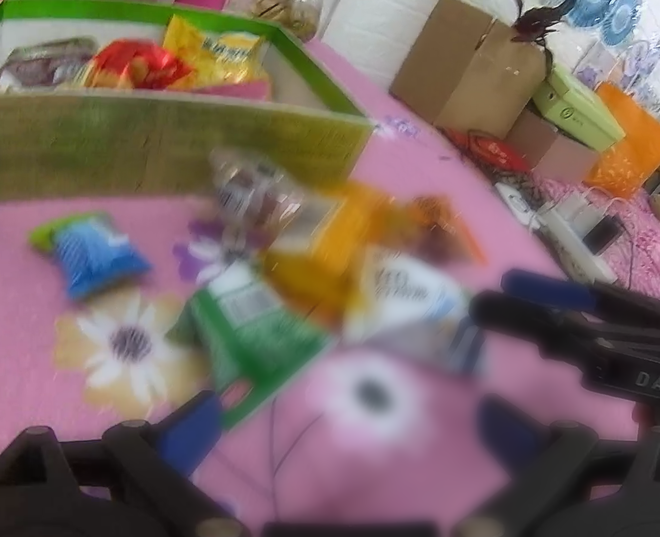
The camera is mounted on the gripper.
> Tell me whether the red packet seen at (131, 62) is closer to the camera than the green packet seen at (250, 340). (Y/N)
N
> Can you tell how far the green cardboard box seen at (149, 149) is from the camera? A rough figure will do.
23 cm
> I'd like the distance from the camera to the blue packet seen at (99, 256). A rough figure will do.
18 cm
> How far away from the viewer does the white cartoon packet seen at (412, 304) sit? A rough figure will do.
23 cm
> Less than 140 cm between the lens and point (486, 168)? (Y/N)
Y
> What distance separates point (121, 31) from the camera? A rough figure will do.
33 cm
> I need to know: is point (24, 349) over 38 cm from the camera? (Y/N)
N
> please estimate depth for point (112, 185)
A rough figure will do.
24 cm
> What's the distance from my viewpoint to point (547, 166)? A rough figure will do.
93 cm
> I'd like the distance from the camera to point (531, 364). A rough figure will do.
29 cm
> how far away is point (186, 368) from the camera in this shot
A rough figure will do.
19 cm
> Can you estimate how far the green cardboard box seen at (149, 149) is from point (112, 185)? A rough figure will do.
3 cm
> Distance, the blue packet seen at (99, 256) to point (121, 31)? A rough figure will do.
28 cm
